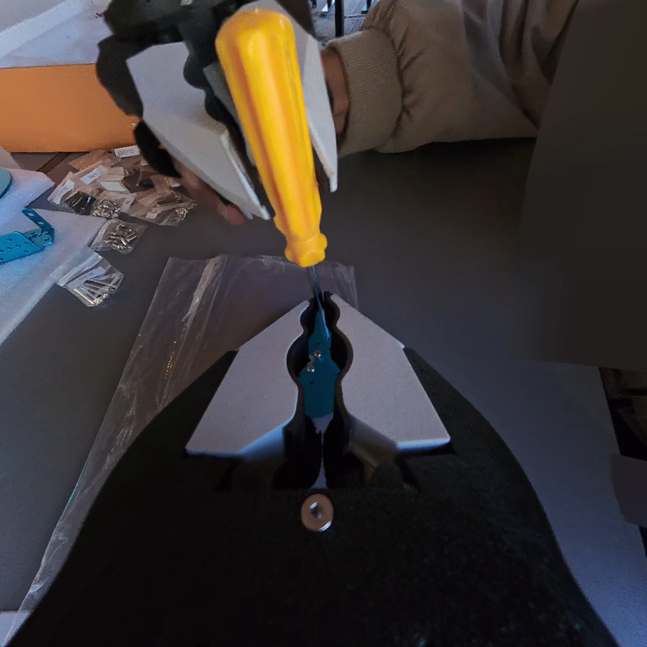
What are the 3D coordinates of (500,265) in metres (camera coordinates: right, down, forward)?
(0.148, -0.049, 0.227)

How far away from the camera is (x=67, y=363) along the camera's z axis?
0.673 feet

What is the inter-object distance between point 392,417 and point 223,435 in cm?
4.3

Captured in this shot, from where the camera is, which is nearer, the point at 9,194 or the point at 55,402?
the point at 55,402

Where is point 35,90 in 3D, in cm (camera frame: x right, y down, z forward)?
(-31.6, -25.6, 29.8)

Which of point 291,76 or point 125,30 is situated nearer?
point 291,76

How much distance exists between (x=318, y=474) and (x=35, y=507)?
16.8cm

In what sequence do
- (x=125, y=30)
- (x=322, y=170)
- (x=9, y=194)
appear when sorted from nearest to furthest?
(x=322, y=170), (x=125, y=30), (x=9, y=194)

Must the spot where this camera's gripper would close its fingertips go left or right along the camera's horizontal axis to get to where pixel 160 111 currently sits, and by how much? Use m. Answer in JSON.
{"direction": "left", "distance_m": 0.056}

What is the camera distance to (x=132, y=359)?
20.3cm

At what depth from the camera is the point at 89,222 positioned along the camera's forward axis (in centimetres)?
28.0

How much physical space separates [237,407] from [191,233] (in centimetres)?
24.9

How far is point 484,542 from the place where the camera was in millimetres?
46

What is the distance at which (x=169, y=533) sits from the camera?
47 mm

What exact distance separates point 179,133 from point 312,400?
149mm

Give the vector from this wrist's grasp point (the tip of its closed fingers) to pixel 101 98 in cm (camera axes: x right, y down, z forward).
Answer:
(-24.3, -23.2, 14.5)

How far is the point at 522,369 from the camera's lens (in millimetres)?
183

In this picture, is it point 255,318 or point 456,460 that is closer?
point 456,460

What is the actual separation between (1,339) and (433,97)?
1.363 feet

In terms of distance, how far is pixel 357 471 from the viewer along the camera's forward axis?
0.16m

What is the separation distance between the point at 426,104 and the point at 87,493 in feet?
1.27

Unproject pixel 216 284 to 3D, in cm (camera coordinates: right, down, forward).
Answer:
(-9.3, -3.4, 23.4)

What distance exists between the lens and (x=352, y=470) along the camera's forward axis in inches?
6.24

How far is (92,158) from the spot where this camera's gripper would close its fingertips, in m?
0.39

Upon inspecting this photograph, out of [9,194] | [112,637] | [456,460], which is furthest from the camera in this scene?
[9,194]

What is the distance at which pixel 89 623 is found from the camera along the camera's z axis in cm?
3.8

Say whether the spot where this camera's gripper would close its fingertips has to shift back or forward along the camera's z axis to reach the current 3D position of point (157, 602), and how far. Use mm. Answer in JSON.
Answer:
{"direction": "back", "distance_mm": 113}
